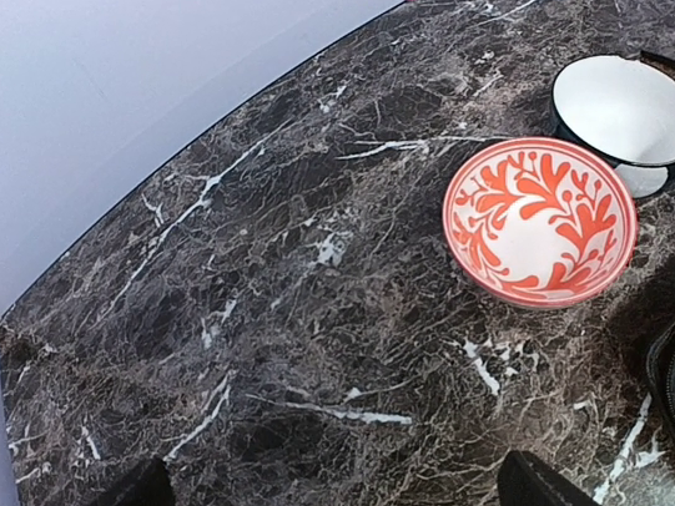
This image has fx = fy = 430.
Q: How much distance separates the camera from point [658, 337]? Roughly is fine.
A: 18cm
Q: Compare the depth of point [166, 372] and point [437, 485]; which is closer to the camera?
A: point [437, 485]
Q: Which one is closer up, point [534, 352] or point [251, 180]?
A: point [534, 352]
